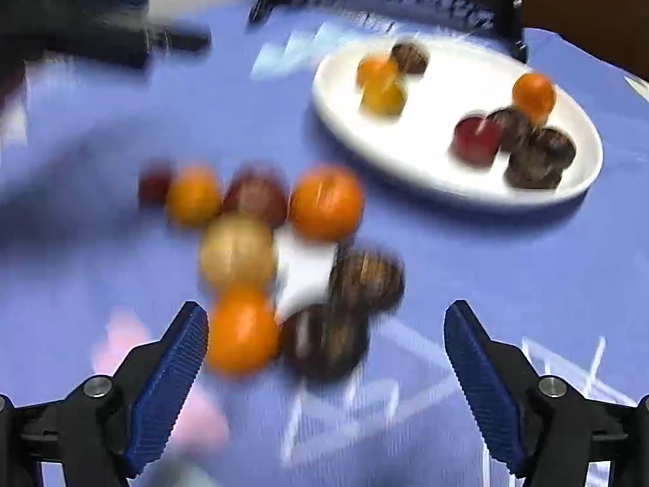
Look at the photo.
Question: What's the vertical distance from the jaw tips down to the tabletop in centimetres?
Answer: around 6.6 centimeters

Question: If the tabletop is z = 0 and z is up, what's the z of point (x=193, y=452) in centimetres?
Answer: around 0.0 centimeters

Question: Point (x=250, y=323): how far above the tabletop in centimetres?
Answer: around 2.8 centimeters

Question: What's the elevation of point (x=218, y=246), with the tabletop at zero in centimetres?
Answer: around 3.1 centimeters

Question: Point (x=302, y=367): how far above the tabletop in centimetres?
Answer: around 2.4 centimeters

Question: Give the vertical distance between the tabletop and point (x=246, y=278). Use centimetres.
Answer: around 2.5 centimeters

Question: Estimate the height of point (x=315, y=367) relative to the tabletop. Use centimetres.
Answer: around 2.5 centimeters

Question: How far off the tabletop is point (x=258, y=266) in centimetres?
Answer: around 2.7 centimeters

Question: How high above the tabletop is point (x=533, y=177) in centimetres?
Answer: around 2.5 centimeters

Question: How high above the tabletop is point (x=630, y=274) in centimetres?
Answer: around 0.0 centimeters

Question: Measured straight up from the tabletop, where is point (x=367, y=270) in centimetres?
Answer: around 1.9 centimeters

